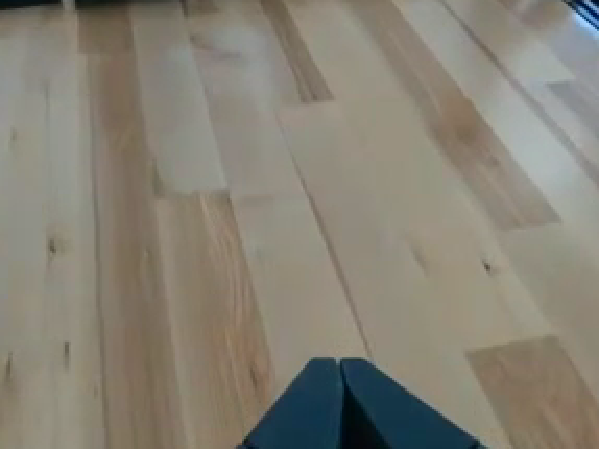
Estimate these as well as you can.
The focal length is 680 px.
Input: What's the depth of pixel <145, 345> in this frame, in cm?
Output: 32.4
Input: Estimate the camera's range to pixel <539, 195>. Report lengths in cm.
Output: 41.1
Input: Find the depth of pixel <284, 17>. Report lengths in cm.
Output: 59.3
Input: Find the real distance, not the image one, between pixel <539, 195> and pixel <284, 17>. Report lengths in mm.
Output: 288
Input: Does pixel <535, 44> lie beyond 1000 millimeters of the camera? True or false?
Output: false
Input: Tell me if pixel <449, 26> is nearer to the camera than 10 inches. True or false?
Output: false
